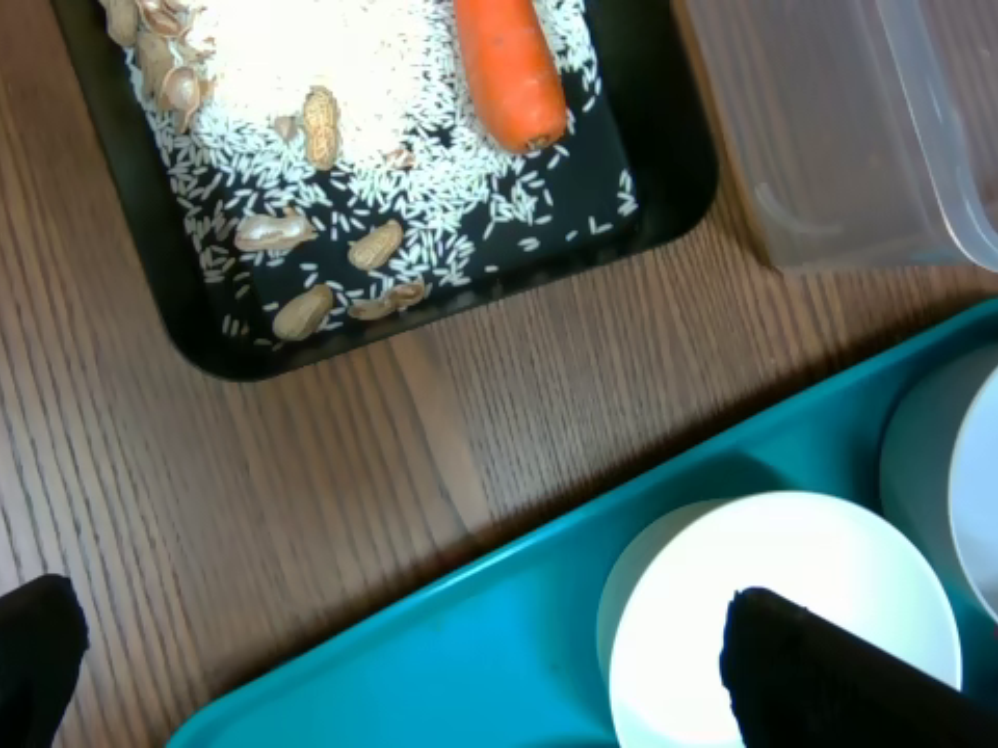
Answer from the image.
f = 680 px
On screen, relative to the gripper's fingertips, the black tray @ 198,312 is higher.
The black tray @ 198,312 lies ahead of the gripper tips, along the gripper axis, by 15 cm.
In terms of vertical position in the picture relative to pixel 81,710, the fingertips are further up.
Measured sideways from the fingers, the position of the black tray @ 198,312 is 7 cm left.
